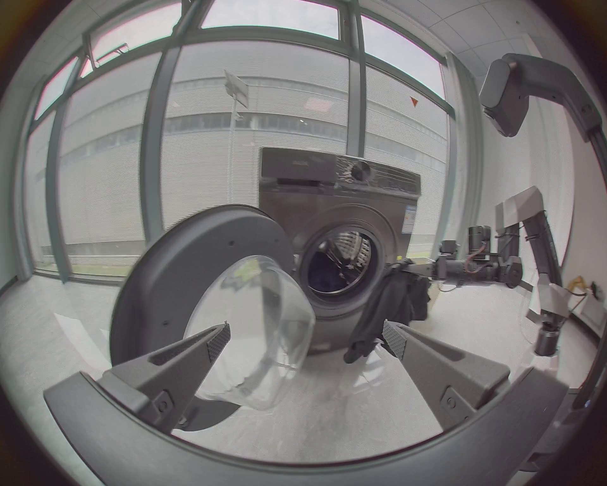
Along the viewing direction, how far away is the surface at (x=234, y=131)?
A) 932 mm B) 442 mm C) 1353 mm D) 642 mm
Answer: A) 932 mm
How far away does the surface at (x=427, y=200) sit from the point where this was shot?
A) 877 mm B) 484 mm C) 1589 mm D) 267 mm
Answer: C) 1589 mm
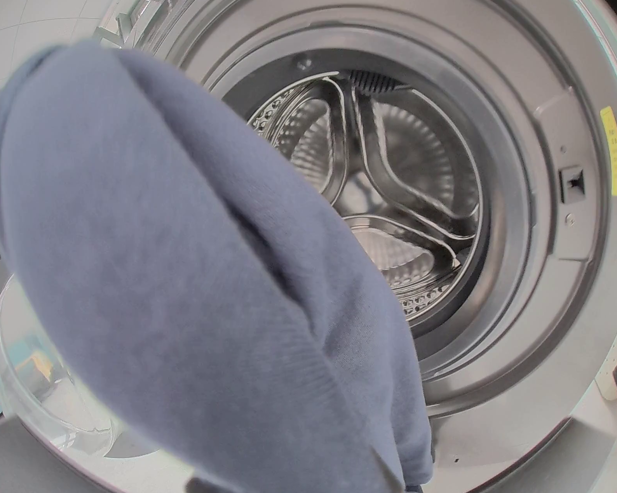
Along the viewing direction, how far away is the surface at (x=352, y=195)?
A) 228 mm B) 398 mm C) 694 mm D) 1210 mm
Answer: B) 398 mm
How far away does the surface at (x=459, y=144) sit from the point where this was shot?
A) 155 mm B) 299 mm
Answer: B) 299 mm
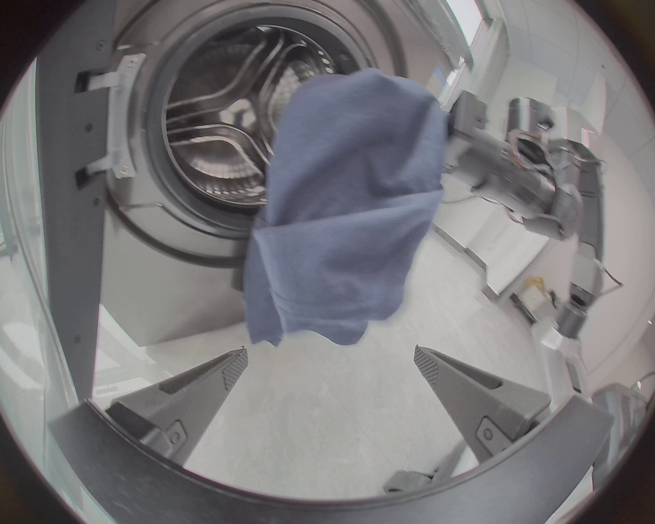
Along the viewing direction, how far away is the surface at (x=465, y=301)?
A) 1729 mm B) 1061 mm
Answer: B) 1061 mm
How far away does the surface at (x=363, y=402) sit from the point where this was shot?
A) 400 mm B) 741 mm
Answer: A) 400 mm
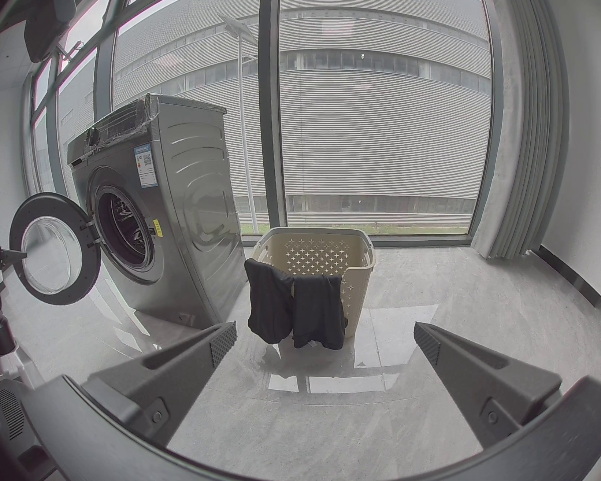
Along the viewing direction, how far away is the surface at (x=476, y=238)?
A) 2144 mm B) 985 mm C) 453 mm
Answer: B) 985 mm
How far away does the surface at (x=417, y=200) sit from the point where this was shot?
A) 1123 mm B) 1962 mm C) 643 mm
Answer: A) 1123 mm
